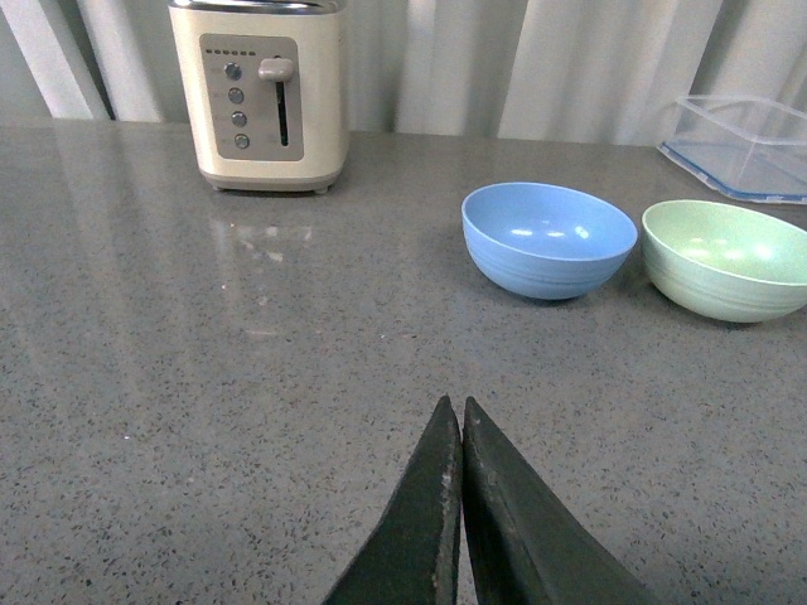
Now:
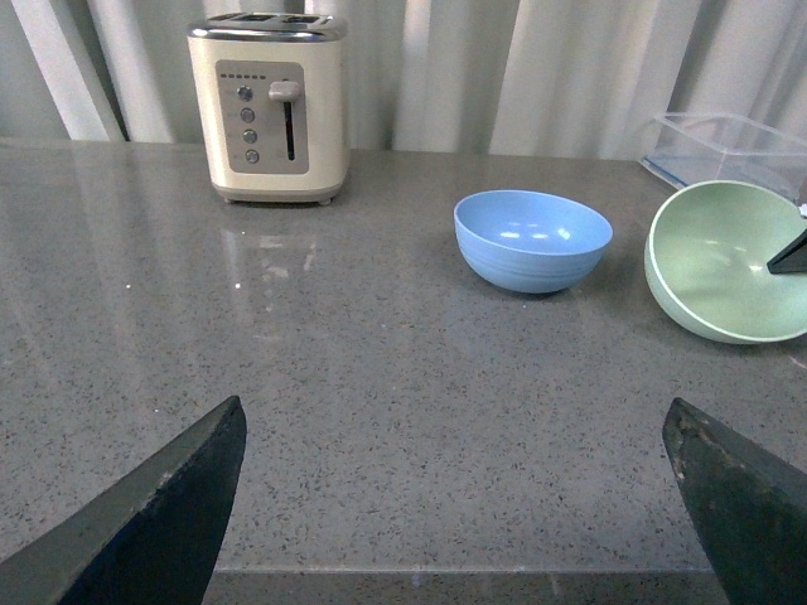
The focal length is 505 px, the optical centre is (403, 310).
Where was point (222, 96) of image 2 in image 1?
[208, 74]
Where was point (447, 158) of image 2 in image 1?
[453, 142]
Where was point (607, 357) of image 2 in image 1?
[629, 375]
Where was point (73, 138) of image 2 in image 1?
[54, 115]
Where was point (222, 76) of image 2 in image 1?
[207, 52]
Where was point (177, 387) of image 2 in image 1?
[151, 409]
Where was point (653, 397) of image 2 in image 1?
[682, 425]
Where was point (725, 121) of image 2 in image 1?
[752, 105]
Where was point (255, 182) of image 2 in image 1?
[245, 169]
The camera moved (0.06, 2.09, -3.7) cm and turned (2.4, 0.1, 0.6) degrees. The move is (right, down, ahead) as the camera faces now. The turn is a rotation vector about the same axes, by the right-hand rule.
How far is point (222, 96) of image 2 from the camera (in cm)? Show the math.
In image 1: (208, 74)
Lens distortion: small
Corrected for the turn = (208, 74) rotated by (-2.4, -0.1, -0.6) degrees = (208, 101)
Parallax in x = 208 − 222 = -14 px
Pixels from centre = 208 − 403 = -195 px
Depth = (focal length × move right − pixels from centre × move ahead) ÷ parallax = (505 × 0.06 − (-195) × (-3.7)) ÷ (-14) = (30.3 − 721.5) ÷ (-14) = -691.2 ÷ (-14) = 49.4 cm
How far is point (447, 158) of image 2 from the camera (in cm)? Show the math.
In image 1: (453, 142)
Lens distortion: small
Corrected for the turn = (453, 142) rotated by (-2.4, -0.1, -0.6) degrees = (450, 165)
Parallax in y = 165 − 158 = 7 px, too small to triangulate
Estimated depth ≈ 78.0 cm
